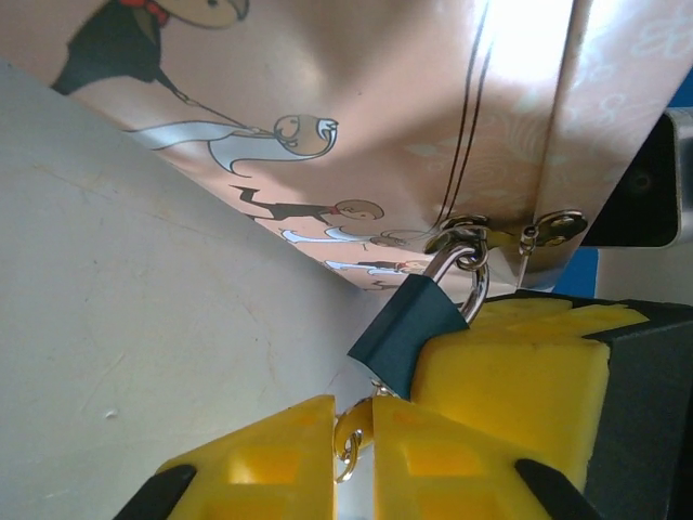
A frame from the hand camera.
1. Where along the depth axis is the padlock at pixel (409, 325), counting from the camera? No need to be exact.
The depth is 9 centimetres.
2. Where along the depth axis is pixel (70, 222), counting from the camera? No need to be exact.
The depth is 8 centimetres.
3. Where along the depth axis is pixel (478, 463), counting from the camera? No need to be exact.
The depth is 7 centimetres.
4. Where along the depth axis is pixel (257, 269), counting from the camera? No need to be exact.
The depth is 13 centimetres.
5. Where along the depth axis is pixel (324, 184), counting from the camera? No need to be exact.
The depth is 9 centimetres.
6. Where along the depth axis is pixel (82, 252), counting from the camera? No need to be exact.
The depth is 8 centimetres.
